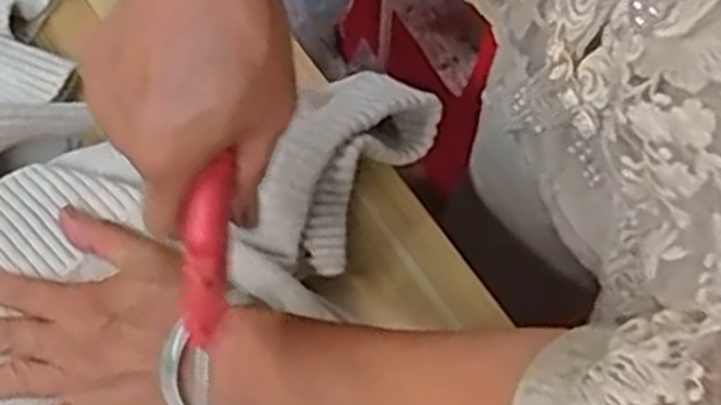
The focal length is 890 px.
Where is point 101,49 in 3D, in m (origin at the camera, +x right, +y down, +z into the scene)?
(-0.101, -0.060, 0.335)

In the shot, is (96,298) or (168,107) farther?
(96,298)

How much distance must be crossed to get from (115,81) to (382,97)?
23.1 cm

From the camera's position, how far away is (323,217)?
510 millimetres

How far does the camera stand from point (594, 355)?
344 millimetres

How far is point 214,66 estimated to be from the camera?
0.318 meters

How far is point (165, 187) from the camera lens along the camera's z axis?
0.334 metres

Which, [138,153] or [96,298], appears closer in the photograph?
[138,153]

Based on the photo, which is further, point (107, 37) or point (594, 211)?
point (594, 211)

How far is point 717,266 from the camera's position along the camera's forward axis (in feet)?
0.953

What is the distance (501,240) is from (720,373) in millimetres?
563

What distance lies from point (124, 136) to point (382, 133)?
22.1 cm

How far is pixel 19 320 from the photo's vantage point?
44.1 cm

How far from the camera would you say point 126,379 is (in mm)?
430

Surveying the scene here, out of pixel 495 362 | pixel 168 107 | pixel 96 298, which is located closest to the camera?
pixel 168 107

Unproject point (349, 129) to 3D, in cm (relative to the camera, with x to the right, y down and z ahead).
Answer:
(-0.8, -4.2, 51.0)

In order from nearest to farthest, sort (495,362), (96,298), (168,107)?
(168,107) → (495,362) → (96,298)

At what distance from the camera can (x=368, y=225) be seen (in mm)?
562

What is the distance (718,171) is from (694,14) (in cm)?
5.2

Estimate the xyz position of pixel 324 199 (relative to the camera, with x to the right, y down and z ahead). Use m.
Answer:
(-0.021, -0.002, 0.507)

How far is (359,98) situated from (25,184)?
203mm

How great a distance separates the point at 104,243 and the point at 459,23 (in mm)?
1131

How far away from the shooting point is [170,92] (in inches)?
12.59
